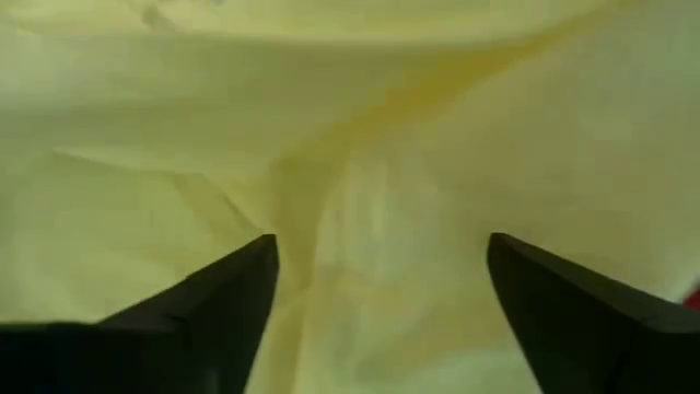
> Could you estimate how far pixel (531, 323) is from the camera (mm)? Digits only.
86
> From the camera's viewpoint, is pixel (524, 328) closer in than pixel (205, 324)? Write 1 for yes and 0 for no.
0
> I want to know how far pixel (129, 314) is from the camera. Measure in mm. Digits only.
63
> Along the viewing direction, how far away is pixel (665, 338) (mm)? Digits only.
53
